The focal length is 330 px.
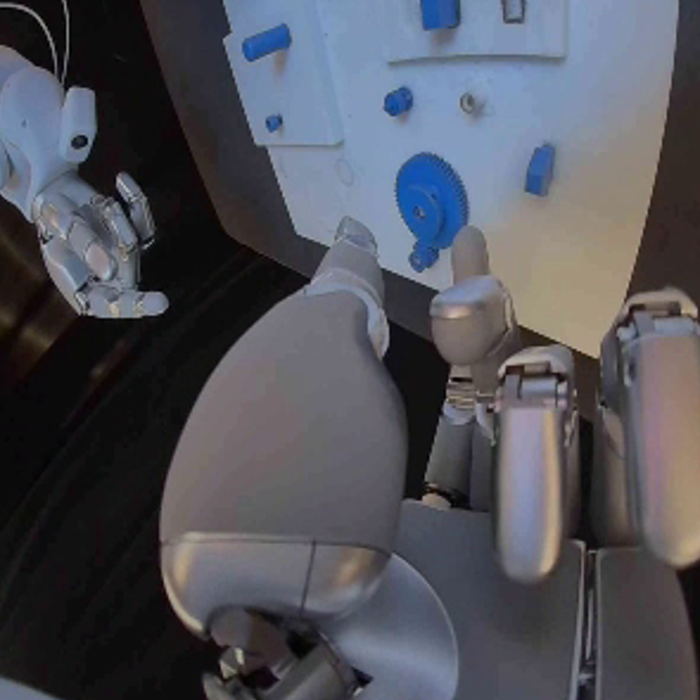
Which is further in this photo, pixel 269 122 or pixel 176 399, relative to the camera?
pixel 176 399

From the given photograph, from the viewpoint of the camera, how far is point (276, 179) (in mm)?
389

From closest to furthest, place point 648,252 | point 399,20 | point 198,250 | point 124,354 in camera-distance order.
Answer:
point 648,252 < point 399,20 < point 124,354 < point 198,250

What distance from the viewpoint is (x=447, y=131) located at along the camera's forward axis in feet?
0.609

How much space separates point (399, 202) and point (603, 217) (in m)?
0.145

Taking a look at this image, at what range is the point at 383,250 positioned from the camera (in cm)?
31.5

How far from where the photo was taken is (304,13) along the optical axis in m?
0.192

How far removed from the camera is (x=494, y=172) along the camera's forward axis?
0.178 m

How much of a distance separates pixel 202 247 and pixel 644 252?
4.419 ft

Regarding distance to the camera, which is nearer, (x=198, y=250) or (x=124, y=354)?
(x=124, y=354)

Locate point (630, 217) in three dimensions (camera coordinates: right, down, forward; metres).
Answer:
(0.150, -0.057, 0.126)

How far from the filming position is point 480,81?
0.487 feet

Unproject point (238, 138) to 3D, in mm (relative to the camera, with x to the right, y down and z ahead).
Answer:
(-161, -225, 401)

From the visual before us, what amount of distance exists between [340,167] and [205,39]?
255 millimetres

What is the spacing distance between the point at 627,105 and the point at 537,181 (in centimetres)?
5.7

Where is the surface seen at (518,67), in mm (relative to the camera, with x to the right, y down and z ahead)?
(83, -118, 128)

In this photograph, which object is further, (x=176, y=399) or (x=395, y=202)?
(x=176, y=399)

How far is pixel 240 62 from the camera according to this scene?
0.272 meters

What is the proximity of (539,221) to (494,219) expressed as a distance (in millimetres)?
33

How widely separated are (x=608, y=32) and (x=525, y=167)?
0.081m

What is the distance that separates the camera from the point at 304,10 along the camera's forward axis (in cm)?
19.1

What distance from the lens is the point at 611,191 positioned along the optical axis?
12.8 centimetres

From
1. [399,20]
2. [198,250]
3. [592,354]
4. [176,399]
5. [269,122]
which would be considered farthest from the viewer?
[198,250]
